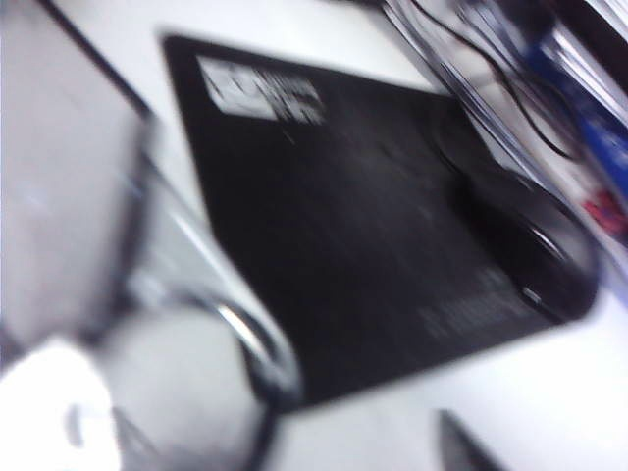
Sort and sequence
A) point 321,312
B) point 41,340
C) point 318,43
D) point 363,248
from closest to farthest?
1. point 41,340
2. point 321,312
3. point 363,248
4. point 318,43

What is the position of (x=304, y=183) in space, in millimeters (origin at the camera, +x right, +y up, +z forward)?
(-9, 27, 226)

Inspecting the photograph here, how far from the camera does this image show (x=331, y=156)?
9.79 inches

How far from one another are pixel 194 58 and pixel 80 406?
18.0cm

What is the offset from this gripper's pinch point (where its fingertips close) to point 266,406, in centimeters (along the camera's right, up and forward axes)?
(-1.0, -2.1, 5.9)

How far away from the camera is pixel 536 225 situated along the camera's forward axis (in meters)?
0.264

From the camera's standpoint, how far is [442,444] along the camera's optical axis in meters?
0.184

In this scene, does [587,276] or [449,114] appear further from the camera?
[449,114]

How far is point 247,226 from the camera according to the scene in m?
0.192

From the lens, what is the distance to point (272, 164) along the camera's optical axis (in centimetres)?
22.1

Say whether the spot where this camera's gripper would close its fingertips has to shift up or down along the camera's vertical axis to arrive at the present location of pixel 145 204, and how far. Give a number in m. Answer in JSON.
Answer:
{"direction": "up", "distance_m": 0.050}

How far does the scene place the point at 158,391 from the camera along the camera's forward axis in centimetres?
13.9

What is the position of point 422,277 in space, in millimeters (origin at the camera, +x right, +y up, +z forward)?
(52, -21, 232)

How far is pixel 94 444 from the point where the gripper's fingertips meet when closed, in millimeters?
36

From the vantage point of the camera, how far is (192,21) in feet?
0.839

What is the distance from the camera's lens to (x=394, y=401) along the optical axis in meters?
0.183

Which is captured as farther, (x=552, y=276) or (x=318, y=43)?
(x=318, y=43)

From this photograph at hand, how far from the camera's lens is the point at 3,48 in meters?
0.181

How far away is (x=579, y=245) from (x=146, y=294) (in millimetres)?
240

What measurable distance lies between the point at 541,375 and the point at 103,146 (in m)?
0.241

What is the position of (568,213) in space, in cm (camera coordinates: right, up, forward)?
(15.2, 1.4, 27.6)

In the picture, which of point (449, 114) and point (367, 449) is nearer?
point (367, 449)

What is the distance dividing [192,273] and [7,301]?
0.057 m

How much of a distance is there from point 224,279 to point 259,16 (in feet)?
0.665

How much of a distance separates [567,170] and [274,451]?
332mm

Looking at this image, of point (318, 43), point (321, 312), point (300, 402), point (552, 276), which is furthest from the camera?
point (318, 43)

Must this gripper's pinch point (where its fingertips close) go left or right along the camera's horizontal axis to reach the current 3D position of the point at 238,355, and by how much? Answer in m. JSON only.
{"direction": "left", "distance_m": 0.021}
